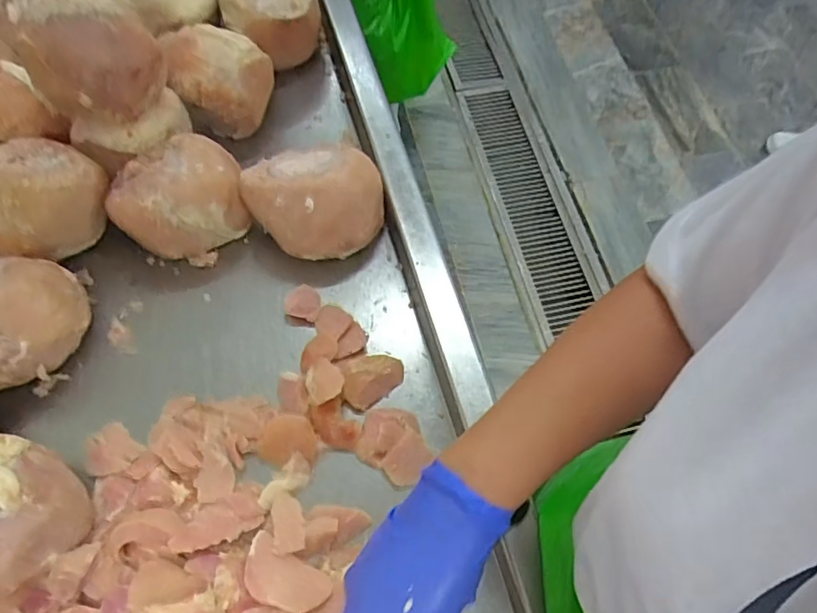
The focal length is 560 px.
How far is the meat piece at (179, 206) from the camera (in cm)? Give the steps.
Edges: (105, 207), (246, 207)
True size ~ 15.3 cm
Apparent size = 246 - 105 = 141 px
Depth = focal length * true size / apparent size = 560 * 15.3 / 141 = 60.8 cm
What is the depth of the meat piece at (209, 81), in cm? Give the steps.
Edges: (220, 27), (220, 137)
True size ~ 13.2 cm
Apparent size = 137 - 27 = 110 px
Depth = focal length * true size / apparent size = 560 * 13.2 / 110 = 67.2 cm
